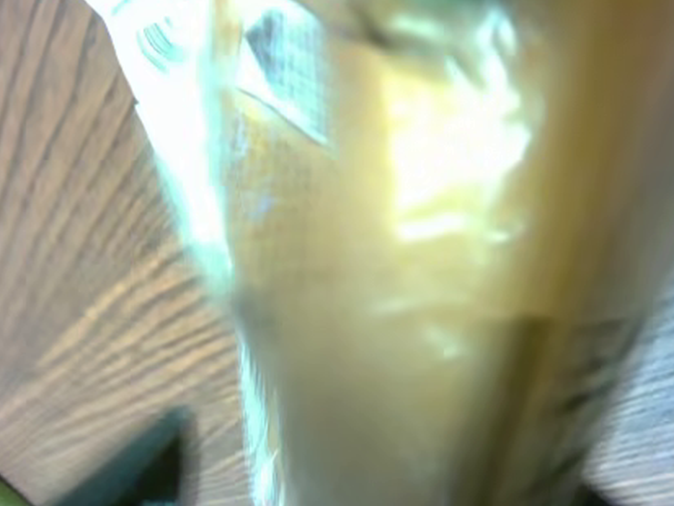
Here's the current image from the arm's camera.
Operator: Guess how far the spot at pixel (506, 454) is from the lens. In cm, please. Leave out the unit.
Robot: 7.9
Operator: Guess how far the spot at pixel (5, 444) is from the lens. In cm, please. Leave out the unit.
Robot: 35.5
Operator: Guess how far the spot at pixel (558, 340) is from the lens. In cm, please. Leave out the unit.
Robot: 12.6
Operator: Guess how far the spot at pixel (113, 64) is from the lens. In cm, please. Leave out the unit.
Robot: 14.3
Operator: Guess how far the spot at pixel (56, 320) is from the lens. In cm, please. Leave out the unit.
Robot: 23.5
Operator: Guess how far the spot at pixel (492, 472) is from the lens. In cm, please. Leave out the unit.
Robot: 8.6
